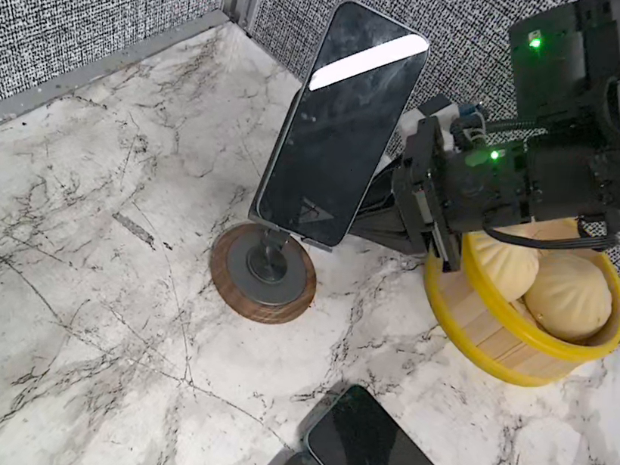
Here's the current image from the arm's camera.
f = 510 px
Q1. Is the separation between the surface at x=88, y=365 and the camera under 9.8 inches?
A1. no

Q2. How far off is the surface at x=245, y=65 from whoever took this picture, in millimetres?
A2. 595

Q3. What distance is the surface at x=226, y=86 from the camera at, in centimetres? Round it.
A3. 56

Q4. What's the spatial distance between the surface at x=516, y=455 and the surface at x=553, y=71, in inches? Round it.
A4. 11

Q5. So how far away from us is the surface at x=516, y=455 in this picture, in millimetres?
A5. 432

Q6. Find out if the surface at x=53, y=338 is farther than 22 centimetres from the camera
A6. yes

